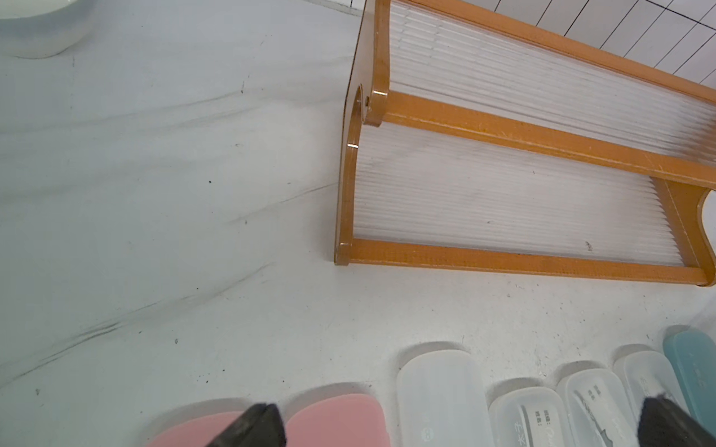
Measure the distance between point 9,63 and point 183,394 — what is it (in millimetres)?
302

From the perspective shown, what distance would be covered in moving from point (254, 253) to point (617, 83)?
38.2 centimetres

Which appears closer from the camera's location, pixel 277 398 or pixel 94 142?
pixel 277 398

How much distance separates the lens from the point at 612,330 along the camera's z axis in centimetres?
38.9

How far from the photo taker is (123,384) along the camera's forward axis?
30.2 cm

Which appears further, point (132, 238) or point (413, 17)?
point (132, 238)

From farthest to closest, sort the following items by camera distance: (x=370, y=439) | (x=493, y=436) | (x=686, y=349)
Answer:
(x=686, y=349) > (x=493, y=436) > (x=370, y=439)

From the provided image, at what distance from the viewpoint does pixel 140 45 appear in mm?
422

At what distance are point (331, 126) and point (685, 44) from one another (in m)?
0.618

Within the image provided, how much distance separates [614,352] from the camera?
378mm

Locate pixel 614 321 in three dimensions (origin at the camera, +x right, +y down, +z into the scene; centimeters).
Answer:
(29.8, 10.9, 39.4)

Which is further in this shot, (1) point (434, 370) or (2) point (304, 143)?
(2) point (304, 143)

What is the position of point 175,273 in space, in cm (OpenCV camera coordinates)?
(-13.4, 3.5, 33.7)

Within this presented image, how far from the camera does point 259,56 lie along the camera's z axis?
447mm

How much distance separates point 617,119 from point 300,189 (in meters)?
0.314

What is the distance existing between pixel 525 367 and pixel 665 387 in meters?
0.180

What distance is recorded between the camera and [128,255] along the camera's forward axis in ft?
1.105

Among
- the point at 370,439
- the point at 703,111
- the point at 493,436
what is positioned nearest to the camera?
the point at 370,439

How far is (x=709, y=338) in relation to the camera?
0.394 meters

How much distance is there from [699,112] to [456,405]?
0.398m

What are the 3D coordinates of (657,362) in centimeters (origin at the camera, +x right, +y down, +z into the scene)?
(33.8, 15.1, 37.4)

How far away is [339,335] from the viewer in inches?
13.30

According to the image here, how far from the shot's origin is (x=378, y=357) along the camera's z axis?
33.6cm
